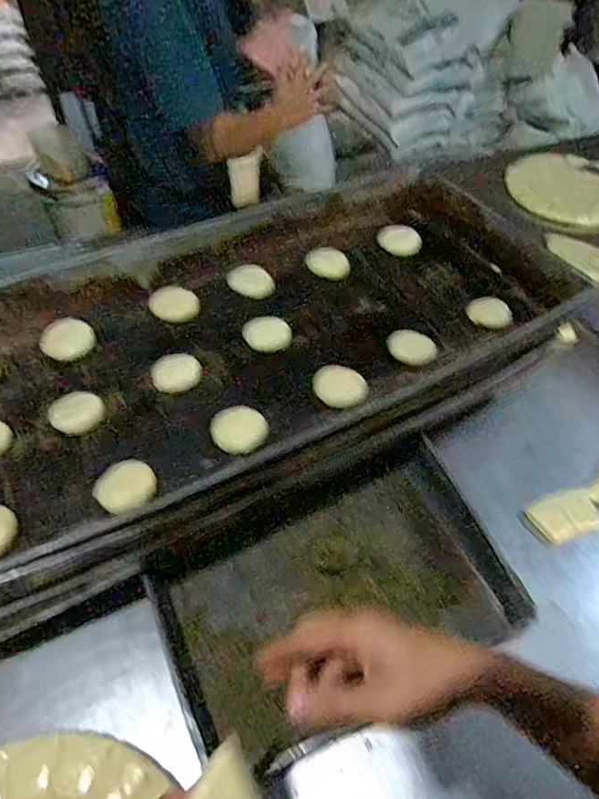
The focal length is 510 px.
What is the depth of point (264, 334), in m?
0.641
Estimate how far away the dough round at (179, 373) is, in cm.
60.5
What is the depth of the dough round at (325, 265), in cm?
75.9
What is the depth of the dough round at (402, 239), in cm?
80.4
